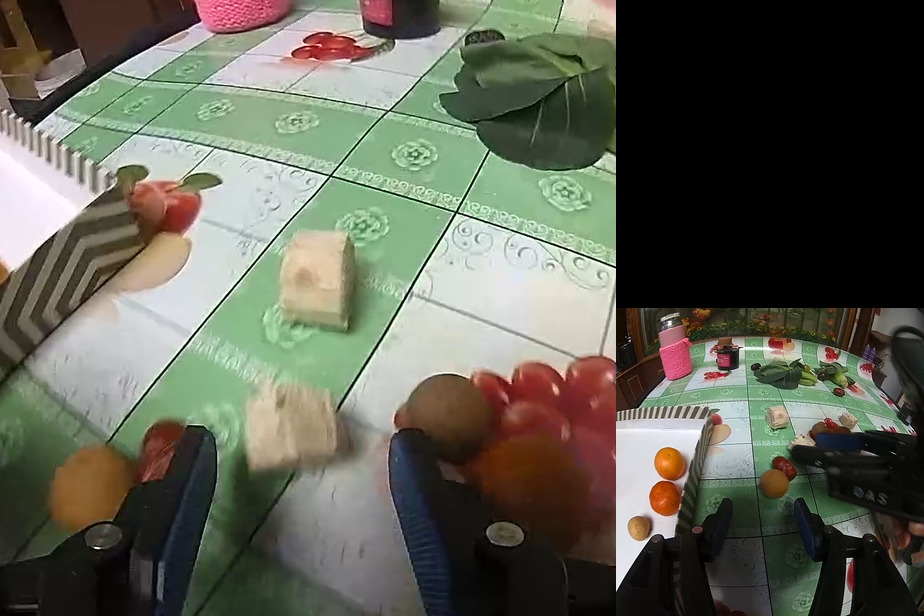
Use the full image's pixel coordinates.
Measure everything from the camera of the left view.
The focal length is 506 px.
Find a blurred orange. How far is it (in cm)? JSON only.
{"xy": [537, 475], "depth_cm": 10.4}
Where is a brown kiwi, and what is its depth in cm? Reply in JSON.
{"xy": [446, 416], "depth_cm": 11.9}
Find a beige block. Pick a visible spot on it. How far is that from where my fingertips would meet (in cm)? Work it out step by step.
Where the fingertips would meet: pixel (302, 449), depth ≈ 12.9 cm
Beige block: pixel (290, 429), depth ≈ 11.7 cm
Forward = object depth - fingertip depth = 11.7 - 12.9 = -1.2 cm
Right of the fingertips ≈ -0.3 cm
Down from the fingertips ≈ -0.9 cm
Total distance = sqrt(forward^2 + right^2 + down^2) = sqrt((-1.2)^2 + (-0.3)^2 + (-0.9)^2) = 1.5 cm
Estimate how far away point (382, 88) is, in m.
0.257
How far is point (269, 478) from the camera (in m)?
0.135
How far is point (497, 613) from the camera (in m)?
0.061
